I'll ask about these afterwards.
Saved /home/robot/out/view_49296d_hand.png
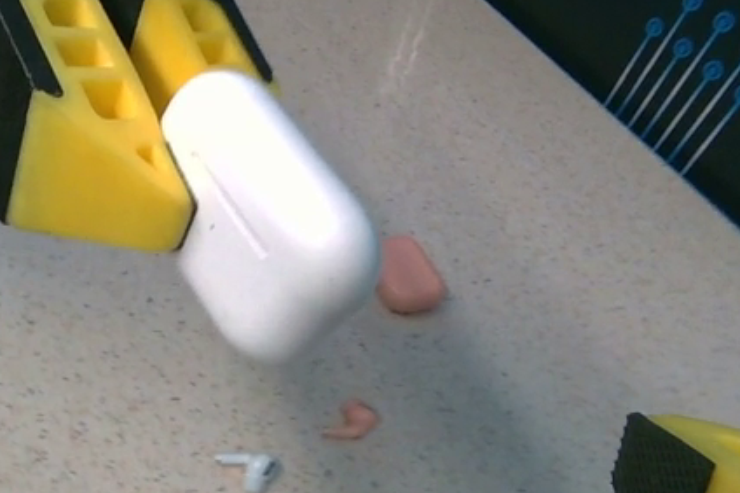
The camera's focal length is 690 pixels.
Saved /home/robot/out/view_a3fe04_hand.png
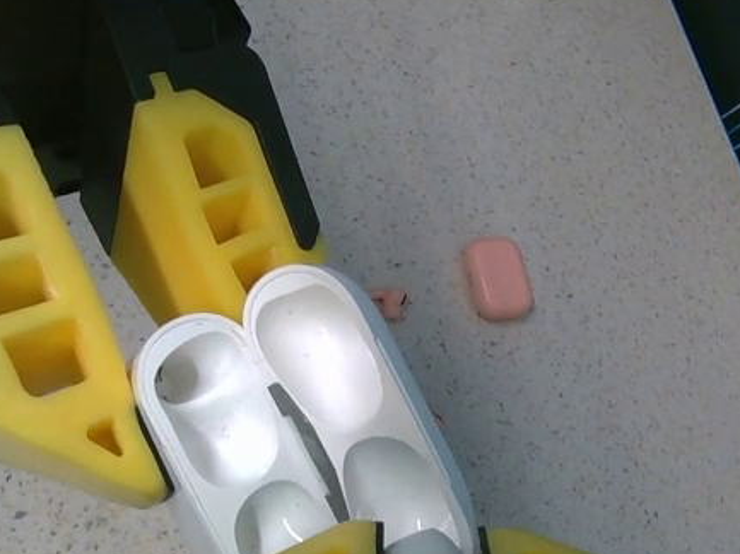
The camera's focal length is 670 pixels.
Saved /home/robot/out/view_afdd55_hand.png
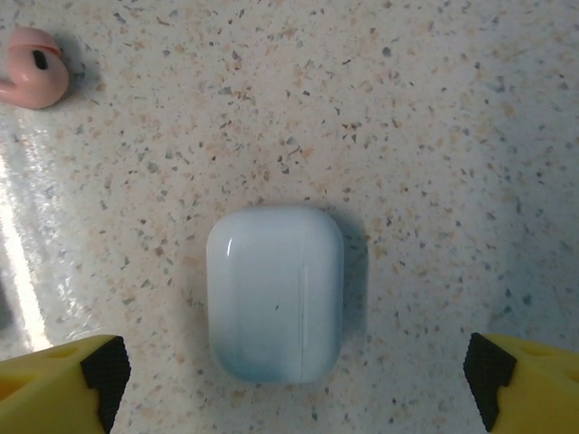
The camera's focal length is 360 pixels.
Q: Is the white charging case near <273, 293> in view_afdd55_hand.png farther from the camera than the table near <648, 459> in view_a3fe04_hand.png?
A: No
